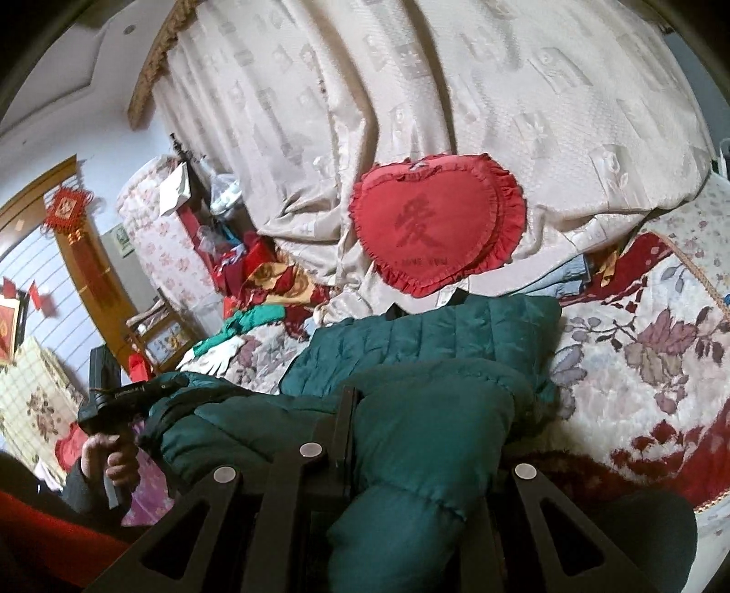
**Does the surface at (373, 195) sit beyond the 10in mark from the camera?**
yes

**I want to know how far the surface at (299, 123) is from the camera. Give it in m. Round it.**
It's 0.95m away.

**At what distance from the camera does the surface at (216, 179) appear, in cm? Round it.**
It's 126cm away.

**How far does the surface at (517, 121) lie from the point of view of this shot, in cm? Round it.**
The depth is 48cm.

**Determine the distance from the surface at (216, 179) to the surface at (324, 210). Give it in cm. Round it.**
roughly 87cm

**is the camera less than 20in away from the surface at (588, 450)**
yes

